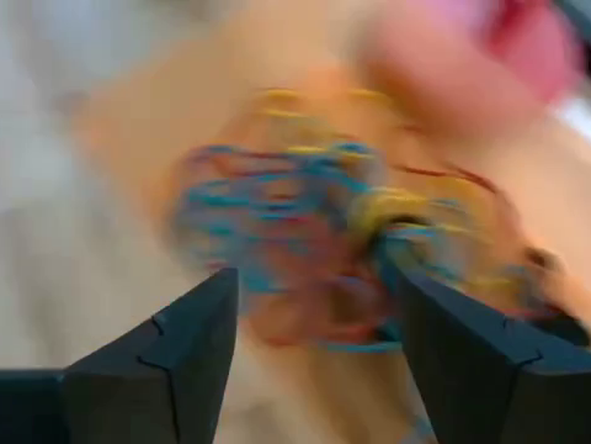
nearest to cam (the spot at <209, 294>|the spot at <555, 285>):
spot at <209, 294>
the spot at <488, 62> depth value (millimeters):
259
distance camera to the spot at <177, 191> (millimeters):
231
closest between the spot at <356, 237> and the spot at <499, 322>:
spot at <499, 322>
